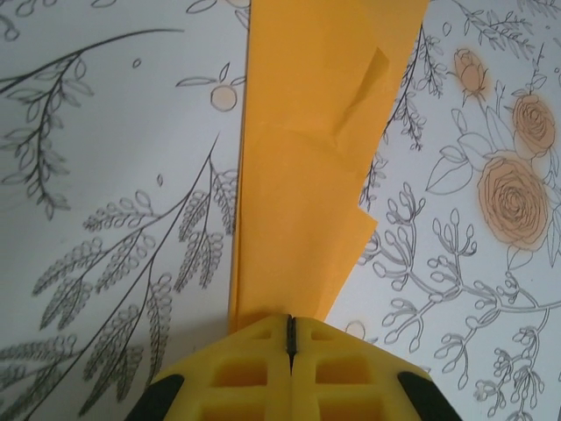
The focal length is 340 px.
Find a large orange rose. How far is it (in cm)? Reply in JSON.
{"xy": [513, 197], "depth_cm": 13.8}
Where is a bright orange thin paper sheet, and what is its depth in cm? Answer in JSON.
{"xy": [328, 59], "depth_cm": 11.6}
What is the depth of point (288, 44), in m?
0.113
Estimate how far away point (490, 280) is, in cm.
12.6
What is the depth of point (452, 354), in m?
0.115
